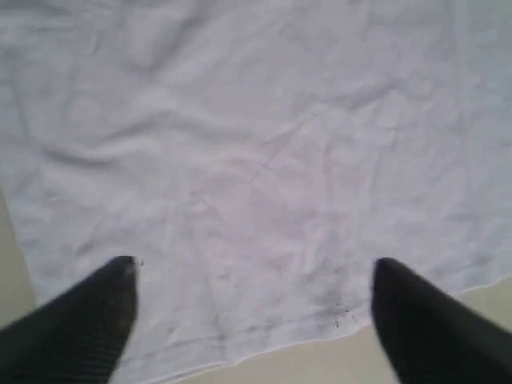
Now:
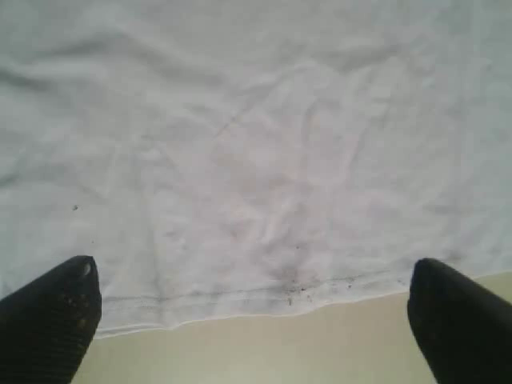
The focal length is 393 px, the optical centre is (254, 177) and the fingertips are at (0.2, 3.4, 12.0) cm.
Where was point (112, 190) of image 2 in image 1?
[170, 243]
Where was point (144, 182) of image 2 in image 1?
[195, 232]
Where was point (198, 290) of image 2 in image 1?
[254, 325]
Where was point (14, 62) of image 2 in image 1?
[84, 148]
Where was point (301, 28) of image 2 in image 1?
[311, 80]
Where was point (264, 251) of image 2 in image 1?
[306, 280]
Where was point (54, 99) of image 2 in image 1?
[118, 174]
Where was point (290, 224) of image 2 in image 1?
[325, 252]
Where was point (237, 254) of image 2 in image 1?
[283, 286]
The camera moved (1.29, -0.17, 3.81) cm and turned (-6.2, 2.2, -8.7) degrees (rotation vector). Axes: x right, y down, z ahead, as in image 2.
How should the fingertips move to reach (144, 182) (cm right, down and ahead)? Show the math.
Match in image 1: (195, 232)
Lens distortion: small
Corrected for the turn = (195, 232) rotated by (6.2, -2.2, 8.7) degrees = (176, 179)
Shift in x = 176 − 144 = 32 px
Pixels from centre = 176 − 254 = -78 px
Depth = (focal length × move right − pixels from centre × move ahead) ÷ shift = (393 × 1.29 − (-78) × 3.81) ÷ 32 = (506.97 − (-297.18)) ÷ 32 = 804.15 ÷ 32 = 25.1 cm
Right of the camera = (x − centre x) × depth ÷ focal length = (144 − 254) × 25.1 ÷ 393 = -7.0 cm
Down from the camera = (y − centre y) × depth ÷ focal length = (182 − 177) × 25.1 ÷ 393 = 0.3 cm
From the fingertips = (right, down, depth) − fingertips = (-7.0, 0.3, 25.1) − (0.2, 3.4, 12.0) = (-7.2, -3.1, 13.1) cm
Between the fingers? no
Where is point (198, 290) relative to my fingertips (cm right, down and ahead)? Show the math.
Match in image 1: (254, 325)
Lens distortion: small
Corrected for the turn = (254, 325) rotated by (6.2, -2.2, 8.7) degrees = (221, 276)
Shift in x = 221 − 198 = 23 px
Pixels from centre = 221 − 254 = -33 px
Depth = (focal length × move right − pixels from centre × move ahead) ÷ shift = (393 × 1.29 − (-33) × 3.81) ÷ 23 = (506.97 − (-125.73)) ÷ 23 = 632.7 ÷ 23 = 27.5 cm
Right of the camera = (x − centre x) × depth ÷ focal length = (198 − 254) × 27.5 ÷ 393 = -3.9 cm
Down from the camera = (y − centre y) × depth ÷ focal length = (290 − 177) × 27.5 ÷ 393 = 7.9 cm
From the fingertips = (right, down, depth) − fingertips = (-3.9, 7.9, 27.5) − (0.2, 3.4, 12.0) = (-4.1, 4.5, 15.5) cm
Between the fingers? no
